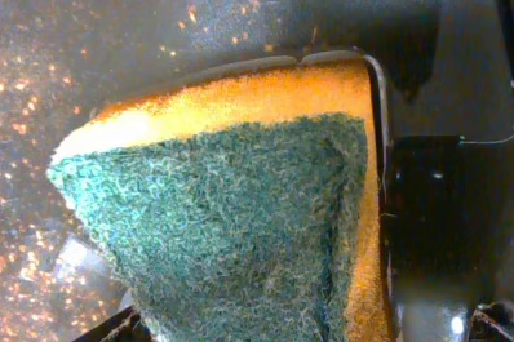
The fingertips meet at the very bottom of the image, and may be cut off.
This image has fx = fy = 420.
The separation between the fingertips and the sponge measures 51 mm.
